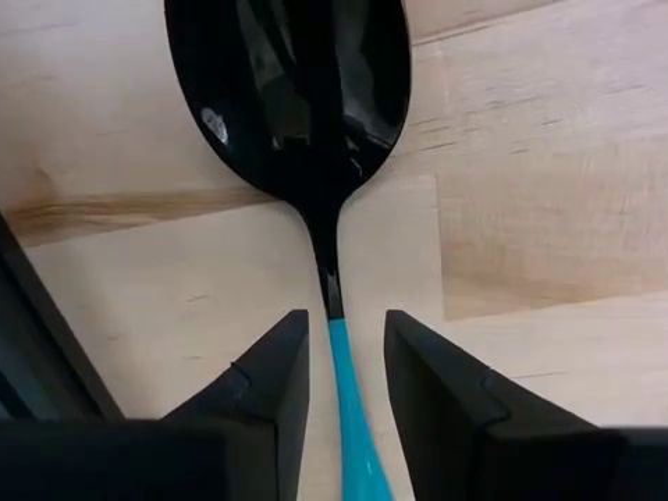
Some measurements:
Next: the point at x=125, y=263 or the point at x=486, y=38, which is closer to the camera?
Of the point at x=125, y=263 and the point at x=486, y=38, the lower depth value goes to the point at x=486, y=38.

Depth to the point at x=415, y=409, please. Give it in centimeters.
Relative to the camera, the point at x=415, y=409 sits at a depth of 8cm.

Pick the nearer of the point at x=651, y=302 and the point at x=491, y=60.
Checking the point at x=651, y=302 against the point at x=491, y=60, the one with less depth is the point at x=491, y=60.

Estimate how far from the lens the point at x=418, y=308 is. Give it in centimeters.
The z-distance from the camera to the point at x=418, y=308 is 14cm.

